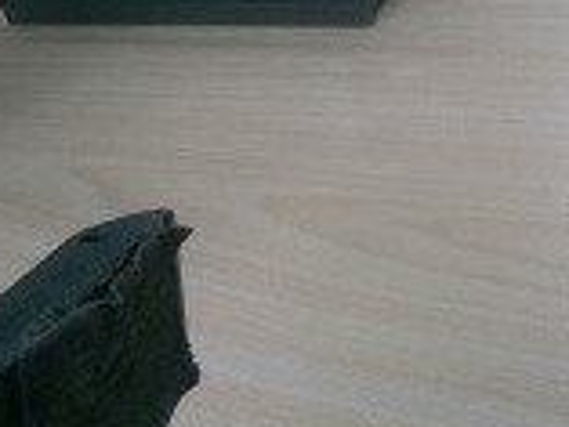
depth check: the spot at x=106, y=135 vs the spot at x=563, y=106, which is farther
the spot at x=106, y=135
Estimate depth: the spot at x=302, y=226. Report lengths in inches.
about 9.1 inches
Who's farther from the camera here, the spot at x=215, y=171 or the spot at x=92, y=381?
the spot at x=215, y=171
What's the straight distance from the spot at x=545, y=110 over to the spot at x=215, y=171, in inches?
about 4.3 inches
